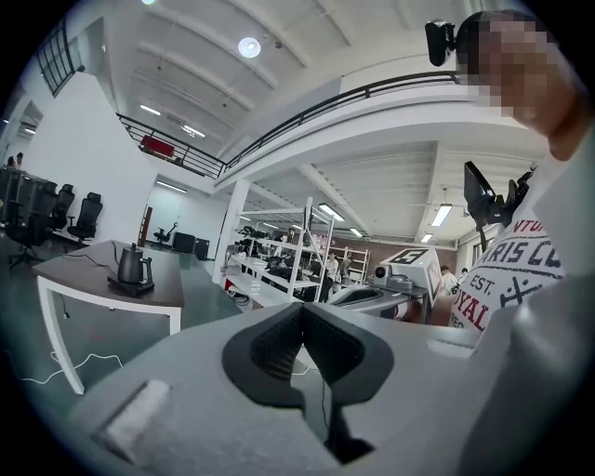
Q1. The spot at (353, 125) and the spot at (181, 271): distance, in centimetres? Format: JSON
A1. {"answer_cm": 391.9}

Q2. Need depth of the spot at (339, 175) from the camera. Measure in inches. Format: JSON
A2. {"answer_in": 90.5}

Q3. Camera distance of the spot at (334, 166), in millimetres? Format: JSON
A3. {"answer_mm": 2110}

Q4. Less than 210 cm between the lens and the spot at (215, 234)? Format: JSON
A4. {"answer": false}

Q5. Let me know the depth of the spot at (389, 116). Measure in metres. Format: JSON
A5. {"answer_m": 0.944}

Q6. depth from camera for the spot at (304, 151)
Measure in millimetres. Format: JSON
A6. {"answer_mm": 1538}

